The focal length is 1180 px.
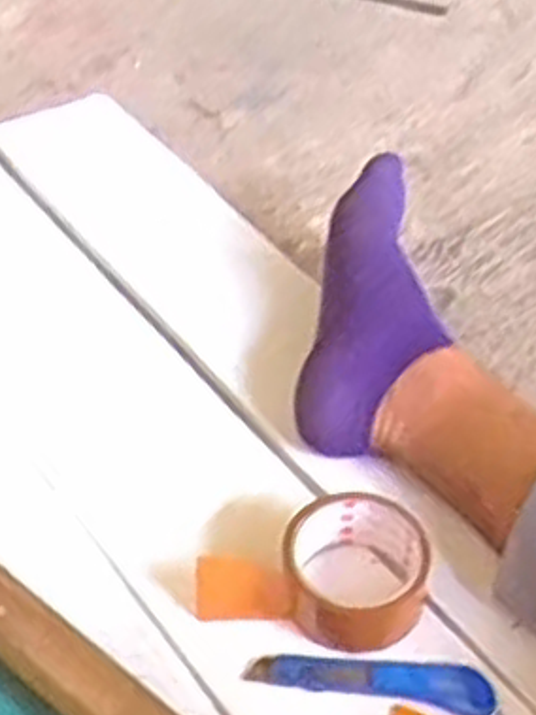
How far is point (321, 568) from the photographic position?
2.541 feet

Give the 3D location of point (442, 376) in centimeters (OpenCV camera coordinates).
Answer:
(11.3, 1.3, 77.4)

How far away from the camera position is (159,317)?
2.937ft

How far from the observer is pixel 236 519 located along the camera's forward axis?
787 mm

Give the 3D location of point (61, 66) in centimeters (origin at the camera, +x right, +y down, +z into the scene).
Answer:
(-19.4, -27.1, 111.9)

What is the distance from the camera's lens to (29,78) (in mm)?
1099

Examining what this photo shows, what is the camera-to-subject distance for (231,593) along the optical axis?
706 millimetres

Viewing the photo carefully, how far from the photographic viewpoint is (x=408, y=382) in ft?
2.59

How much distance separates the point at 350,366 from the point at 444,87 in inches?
15.77

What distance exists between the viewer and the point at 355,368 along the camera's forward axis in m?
0.83

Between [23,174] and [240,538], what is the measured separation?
1.296ft

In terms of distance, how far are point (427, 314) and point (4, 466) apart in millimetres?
311

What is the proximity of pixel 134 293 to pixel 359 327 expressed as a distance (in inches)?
7.26

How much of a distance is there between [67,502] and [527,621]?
0.31 meters

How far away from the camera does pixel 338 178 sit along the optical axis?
103.9 centimetres

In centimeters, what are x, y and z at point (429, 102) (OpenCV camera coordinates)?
(14.5, -22.9, 109.6)

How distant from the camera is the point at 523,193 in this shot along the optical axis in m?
1.03

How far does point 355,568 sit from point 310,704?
104 millimetres
